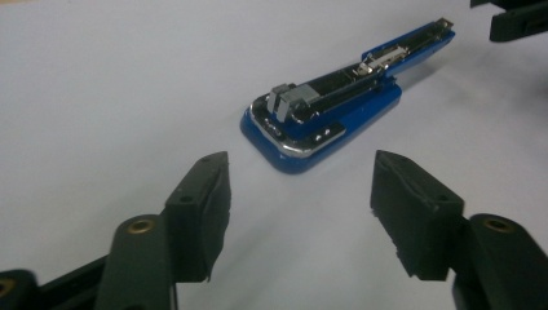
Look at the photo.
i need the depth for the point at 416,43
roughly 9.2 in

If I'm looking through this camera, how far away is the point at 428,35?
roughly 9.5 in

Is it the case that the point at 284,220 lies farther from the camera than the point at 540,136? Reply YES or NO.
NO

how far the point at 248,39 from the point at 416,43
roughly 5.7 in

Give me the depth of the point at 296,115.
roughly 6.6 in

